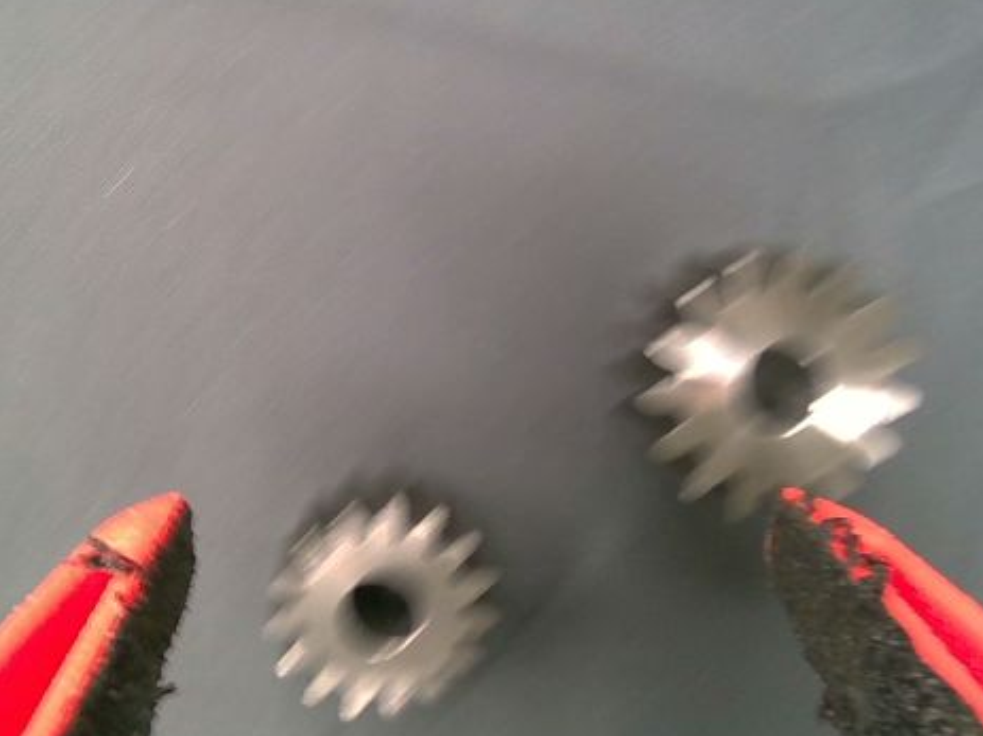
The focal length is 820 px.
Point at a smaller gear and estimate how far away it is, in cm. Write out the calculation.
Position in the image: (385, 616)
Edges: (310, 531), (450, 682)
Span in pixels = sqrt((450 - 310)**2 + (682 - 531)**2) = 206 px
Real span ~ 4.3 cm
Distance from the camera = focal length * real span / span in pixels = 820 * 4.3 / 206 = 17.1 cm
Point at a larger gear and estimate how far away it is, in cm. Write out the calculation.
Position in the image: (780, 393)
Edges: (709, 278), (844, 494)
Span in pixels = sqrt((844 - 709)**2 + (494 - 278)**2) = 255 px
Real span ~ 4.9 cm
Distance from the camera = focal length * real span / span in pixels = 820 * 4.9 / 255 = 15.8 cm
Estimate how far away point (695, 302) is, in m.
0.17
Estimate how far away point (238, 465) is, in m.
0.18
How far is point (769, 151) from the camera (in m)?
0.18
